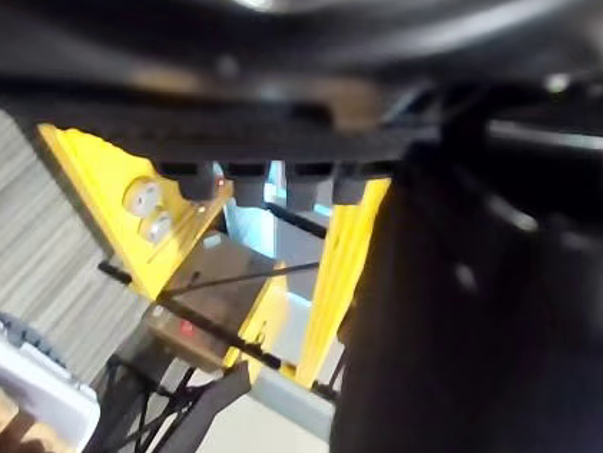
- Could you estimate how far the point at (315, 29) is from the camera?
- 4.5 cm.
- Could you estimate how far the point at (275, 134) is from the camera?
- 6.4 cm.
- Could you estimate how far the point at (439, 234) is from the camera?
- 5.5 cm.
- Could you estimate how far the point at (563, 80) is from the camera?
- 5.1 cm.
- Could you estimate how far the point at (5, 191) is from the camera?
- 100.6 cm.
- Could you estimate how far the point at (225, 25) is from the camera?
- 4.6 cm.
